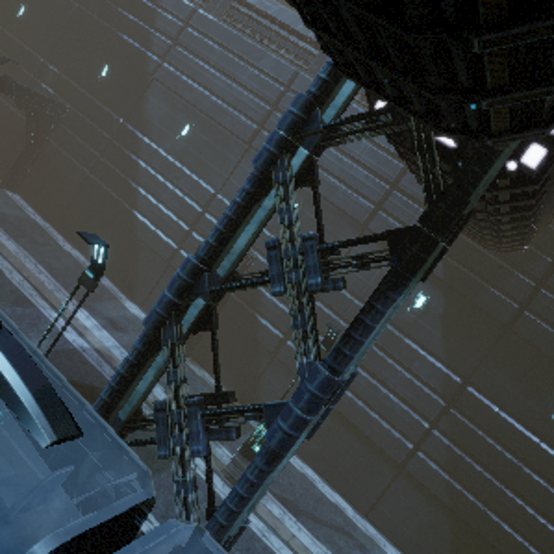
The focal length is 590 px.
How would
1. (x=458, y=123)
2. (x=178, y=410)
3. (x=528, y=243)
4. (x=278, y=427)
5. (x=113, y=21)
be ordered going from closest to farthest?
1. (x=458, y=123)
2. (x=278, y=427)
3. (x=178, y=410)
4. (x=528, y=243)
5. (x=113, y=21)

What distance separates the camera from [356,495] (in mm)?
21784

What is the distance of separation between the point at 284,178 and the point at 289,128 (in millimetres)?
745

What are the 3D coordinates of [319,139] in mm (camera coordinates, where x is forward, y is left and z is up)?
(9401, -698, 2253)

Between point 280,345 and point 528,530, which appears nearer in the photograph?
point 528,530

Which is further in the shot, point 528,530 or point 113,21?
point 113,21

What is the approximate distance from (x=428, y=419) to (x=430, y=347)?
7.96 feet

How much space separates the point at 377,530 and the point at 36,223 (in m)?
18.8

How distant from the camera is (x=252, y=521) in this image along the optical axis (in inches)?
677

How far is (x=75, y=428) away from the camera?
669 centimetres

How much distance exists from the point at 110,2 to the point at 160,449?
24.4 meters

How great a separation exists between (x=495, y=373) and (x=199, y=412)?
14.1 meters

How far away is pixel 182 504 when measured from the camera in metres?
8.96

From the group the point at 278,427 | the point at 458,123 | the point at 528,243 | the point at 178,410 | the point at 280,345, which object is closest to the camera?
the point at 458,123

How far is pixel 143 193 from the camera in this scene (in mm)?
25564

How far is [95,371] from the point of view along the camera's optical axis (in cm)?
1882

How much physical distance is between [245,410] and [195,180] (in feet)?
56.6

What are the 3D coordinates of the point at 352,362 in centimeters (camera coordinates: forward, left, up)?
(850, -108, -116)

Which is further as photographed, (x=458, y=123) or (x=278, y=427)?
(x=278, y=427)

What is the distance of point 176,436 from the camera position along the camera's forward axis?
9.06 m

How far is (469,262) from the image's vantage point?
20475mm

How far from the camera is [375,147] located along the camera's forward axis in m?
22.0

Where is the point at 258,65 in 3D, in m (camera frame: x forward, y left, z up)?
(23.86, 0.75, 8.85)
